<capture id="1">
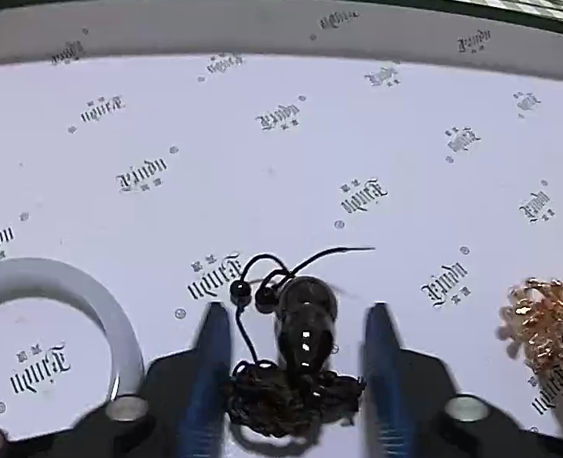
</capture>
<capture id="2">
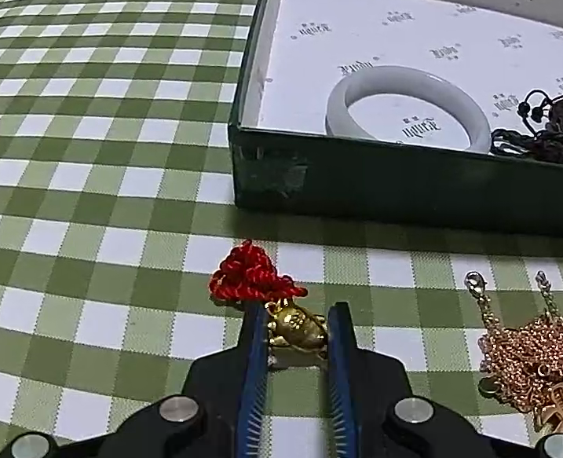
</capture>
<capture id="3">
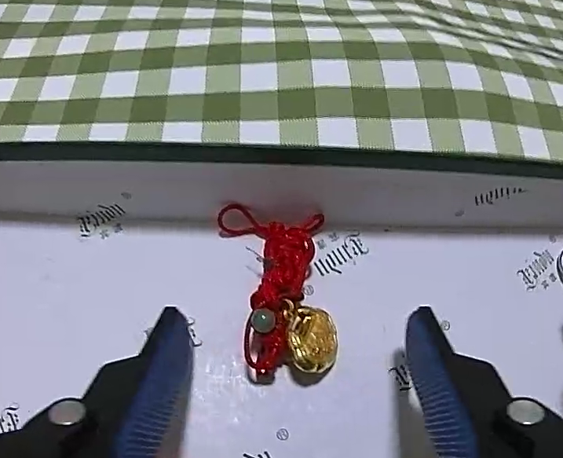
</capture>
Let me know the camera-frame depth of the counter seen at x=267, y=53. approx. 192 mm
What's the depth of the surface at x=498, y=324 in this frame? approx. 143 mm
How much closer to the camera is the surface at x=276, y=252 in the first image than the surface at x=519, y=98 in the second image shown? 69 mm
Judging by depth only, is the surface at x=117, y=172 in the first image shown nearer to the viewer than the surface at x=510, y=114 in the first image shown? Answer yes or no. yes
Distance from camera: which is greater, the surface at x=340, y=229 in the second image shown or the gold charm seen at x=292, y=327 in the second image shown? the surface at x=340, y=229 in the second image shown
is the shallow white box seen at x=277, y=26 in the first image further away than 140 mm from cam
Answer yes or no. yes
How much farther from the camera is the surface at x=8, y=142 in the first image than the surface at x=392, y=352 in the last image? 31 mm
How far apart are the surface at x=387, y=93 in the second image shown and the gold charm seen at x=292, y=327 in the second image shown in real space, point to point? approx. 128 mm
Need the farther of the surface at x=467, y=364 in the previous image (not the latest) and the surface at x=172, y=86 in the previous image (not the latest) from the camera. the surface at x=172, y=86 in the previous image (not the latest)
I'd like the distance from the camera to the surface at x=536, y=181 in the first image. approx. 182 mm
